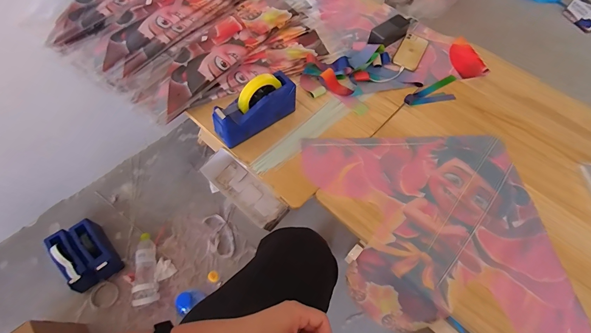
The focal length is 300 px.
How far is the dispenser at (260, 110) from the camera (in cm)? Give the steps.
Edges: (214, 130), (294, 83)
Physical size ≈ 21.7 cm
Apparent size = √((294 − 214)² + (130 − 83)²) = 93 px
Distance = focal length × physical size / apparent size = 300 × 21.7 / 93 = 70.0 cm
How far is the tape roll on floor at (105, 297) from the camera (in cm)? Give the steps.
Edges: (89, 296), (119, 295)
Physical size ≈ 9.7 cm
Apparent size = √((119 − 89)² + (296 − 295)²) = 30 px
Distance = focal length × physical size / apparent size = 300 × 9.7 / 30 = 97.0 cm
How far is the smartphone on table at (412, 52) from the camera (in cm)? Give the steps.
Edges: (417, 36), (402, 67)
Physical size ≈ 10.7 cm
Apparent size = √((417 − 402)² + (67 − 36)²) = 34 px
Distance = focal length × physical size / apparent size = 300 × 10.7 / 34 = 94.4 cm
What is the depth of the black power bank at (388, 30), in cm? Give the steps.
Edges: (367, 43), (409, 19)
Physical size ≈ 15.1 cm
Apparent size = √((409 − 367)² + (43 − 19)²) = 48 px
Distance = focal length × physical size / apparent size = 300 × 15.1 / 48 = 94.4 cm
